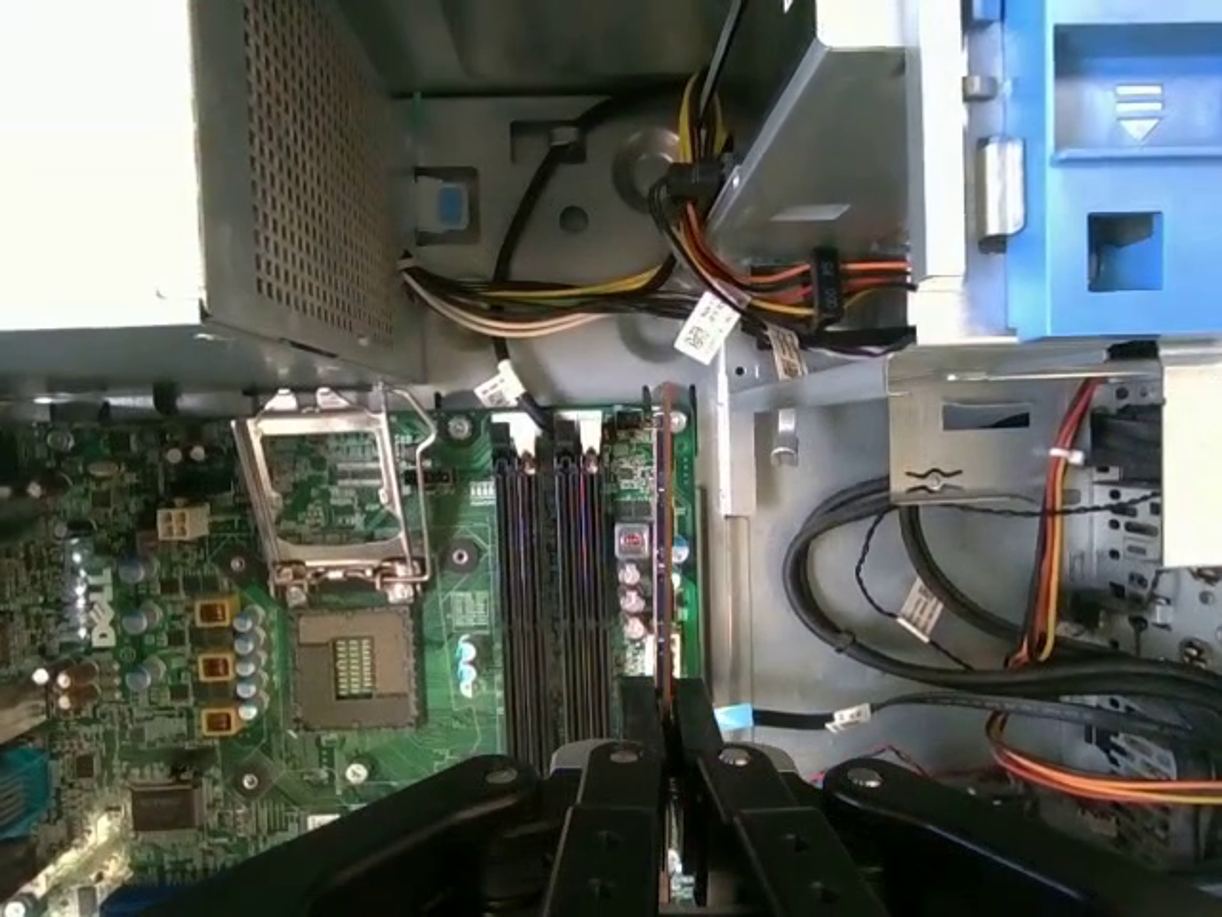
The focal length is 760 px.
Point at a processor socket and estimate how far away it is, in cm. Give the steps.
Pixel: (356, 660)
Edges: (297, 671), (415, 666)
Apparent span = sqrt((415 - 297)**2 + (671 - 666)**2) = 118 px
True span ~ 3.9 cm
Depth = focal length * true span / apparent span = 760 * 3.9 / 118 = 25.1 cm
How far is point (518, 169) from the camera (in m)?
0.259
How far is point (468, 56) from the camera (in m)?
0.231
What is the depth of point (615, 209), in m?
0.261
